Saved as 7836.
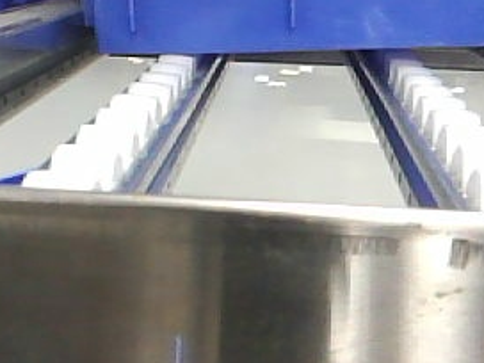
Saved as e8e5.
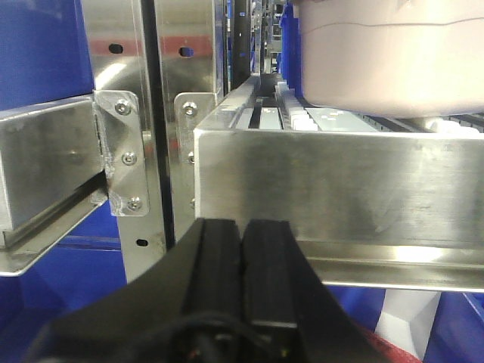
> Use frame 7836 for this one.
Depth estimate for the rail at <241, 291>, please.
The rail at <241, 291> sits about 6.9 inches away.
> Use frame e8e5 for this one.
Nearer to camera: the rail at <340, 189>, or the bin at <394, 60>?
Should be the rail.
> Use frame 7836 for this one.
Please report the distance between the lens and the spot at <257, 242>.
6.8 inches or so.
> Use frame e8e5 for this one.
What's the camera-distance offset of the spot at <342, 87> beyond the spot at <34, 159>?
The spot at <342, 87> is farther by 6.8 inches.
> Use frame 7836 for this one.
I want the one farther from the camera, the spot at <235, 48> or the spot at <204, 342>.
The spot at <235, 48> is further away.
